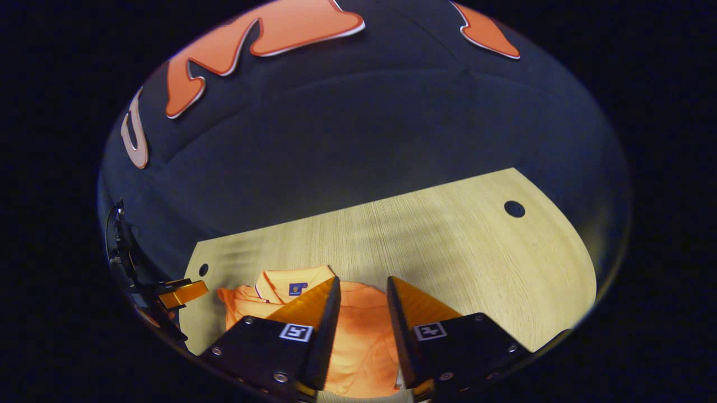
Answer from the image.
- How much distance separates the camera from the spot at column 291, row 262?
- 32.1 centimeters
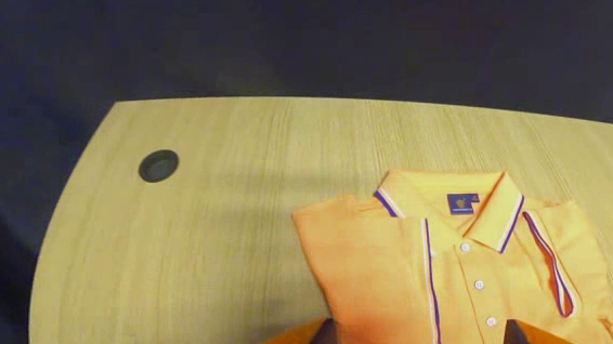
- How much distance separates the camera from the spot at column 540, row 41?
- 37.0 centimeters
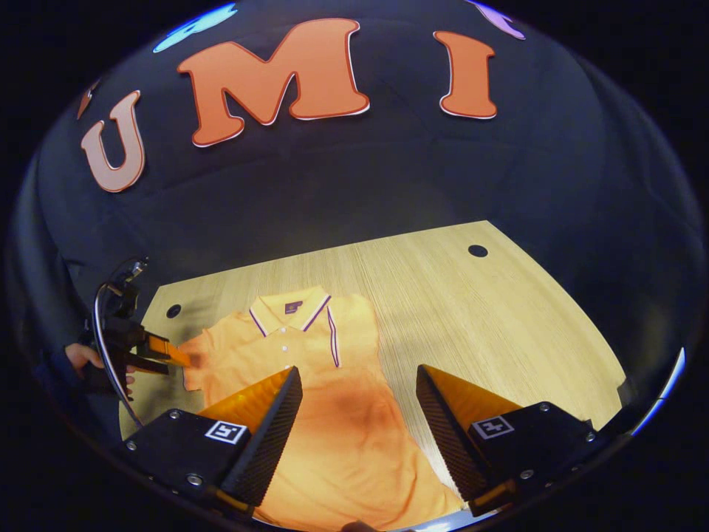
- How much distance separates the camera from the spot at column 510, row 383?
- 26.2 centimeters
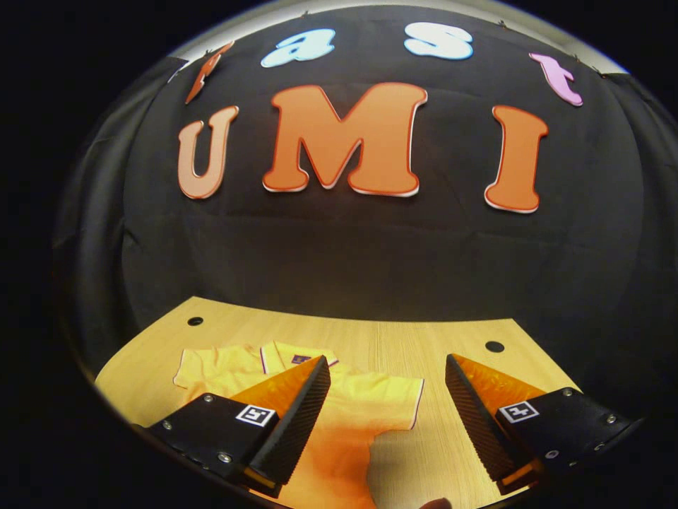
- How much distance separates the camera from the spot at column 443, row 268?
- 49.2 centimeters
